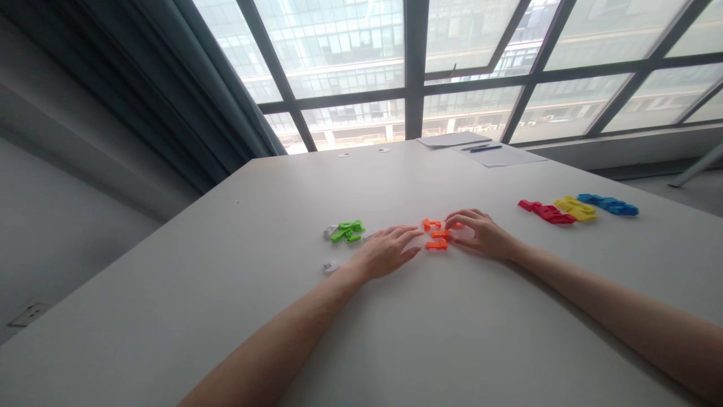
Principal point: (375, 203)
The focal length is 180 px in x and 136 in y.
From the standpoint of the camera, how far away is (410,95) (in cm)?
113.3

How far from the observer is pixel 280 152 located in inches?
46.44

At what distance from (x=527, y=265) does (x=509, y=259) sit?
0.073ft

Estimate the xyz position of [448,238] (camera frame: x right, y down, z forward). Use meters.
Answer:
(0.137, 0.088, 0.334)

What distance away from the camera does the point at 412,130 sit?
4.238 feet

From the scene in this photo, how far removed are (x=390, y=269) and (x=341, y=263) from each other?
88mm

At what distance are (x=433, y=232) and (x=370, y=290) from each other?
18.0cm

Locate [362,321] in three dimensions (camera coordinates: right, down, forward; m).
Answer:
(-0.019, 0.226, 0.254)

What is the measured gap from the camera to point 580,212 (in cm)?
35.9

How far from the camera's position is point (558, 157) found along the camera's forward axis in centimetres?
151.8

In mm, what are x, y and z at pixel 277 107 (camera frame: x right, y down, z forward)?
(-610, -795, 1095)

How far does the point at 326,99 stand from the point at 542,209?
1.360m

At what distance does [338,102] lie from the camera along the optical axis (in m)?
1.163

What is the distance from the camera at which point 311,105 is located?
44.69 inches

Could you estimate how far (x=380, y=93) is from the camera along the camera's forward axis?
3.735 ft

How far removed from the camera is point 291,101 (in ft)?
3.588
